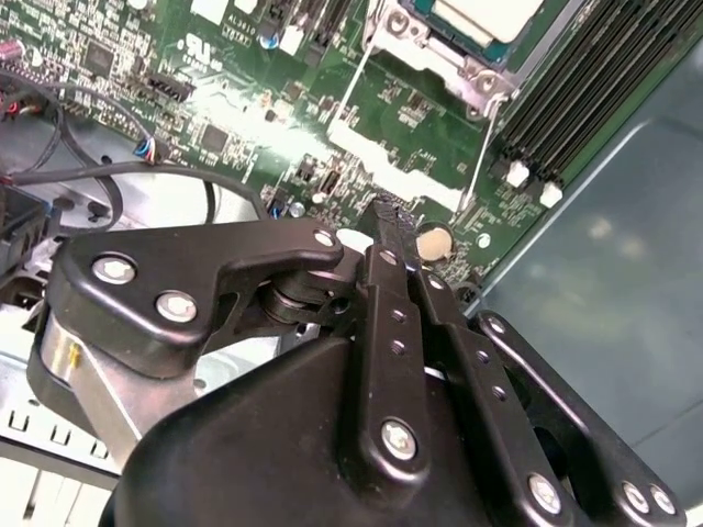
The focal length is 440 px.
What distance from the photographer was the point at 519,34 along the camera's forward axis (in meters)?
0.178

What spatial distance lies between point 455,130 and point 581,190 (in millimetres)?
69

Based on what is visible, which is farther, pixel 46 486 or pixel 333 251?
pixel 46 486

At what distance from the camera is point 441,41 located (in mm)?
182

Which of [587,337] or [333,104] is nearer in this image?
[587,337]

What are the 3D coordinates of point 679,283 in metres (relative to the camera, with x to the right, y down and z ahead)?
(0.111, 0.008, 0.145)

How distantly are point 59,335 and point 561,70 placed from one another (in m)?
0.206

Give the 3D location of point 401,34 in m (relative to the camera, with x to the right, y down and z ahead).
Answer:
(0.021, -0.094, 0.179)

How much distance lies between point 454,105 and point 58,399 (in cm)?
18.5

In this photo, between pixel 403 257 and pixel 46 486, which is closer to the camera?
pixel 403 257

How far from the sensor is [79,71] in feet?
0.642

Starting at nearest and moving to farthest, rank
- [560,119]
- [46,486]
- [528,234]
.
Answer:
1. [560,119]
2. [528,234]
3. [46,486]

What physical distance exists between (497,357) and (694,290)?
3.53 inches

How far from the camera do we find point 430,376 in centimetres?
9.4

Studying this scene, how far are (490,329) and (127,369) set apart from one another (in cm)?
8.8

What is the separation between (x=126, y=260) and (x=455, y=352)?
0.221 ft

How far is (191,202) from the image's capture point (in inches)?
9.55

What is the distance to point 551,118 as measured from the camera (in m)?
0.197

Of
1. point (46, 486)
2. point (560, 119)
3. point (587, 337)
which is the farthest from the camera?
point (46, 486)

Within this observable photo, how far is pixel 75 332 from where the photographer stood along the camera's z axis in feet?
0.223

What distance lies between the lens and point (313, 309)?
0.370ft

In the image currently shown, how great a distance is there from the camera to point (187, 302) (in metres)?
0.072

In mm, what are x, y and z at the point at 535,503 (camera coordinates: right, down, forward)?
(27, 35, 62)
